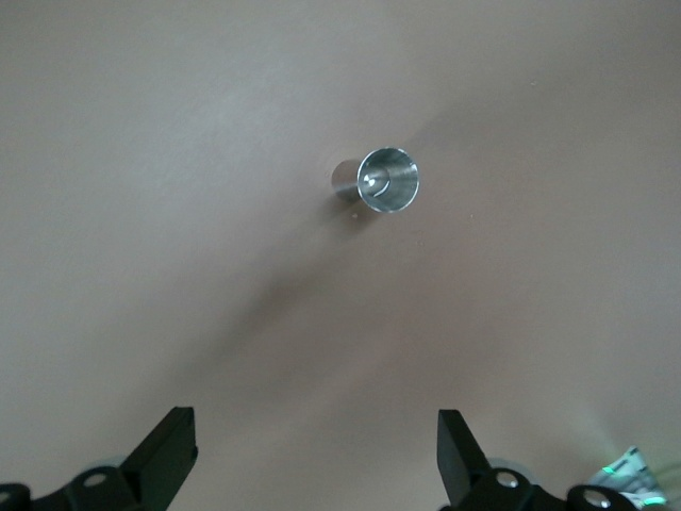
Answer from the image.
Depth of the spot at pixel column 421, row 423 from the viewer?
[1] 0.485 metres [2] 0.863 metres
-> 1
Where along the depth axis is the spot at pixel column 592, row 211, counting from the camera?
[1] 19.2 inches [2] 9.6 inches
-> 1
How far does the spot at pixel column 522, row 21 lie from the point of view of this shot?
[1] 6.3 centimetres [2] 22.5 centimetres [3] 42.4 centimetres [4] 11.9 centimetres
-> 3
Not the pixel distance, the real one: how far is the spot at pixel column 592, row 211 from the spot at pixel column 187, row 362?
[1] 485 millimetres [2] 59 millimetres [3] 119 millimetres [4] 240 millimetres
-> 1
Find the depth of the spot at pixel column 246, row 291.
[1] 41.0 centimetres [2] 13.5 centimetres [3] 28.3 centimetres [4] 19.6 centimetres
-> 1
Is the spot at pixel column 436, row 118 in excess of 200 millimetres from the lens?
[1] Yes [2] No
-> 1
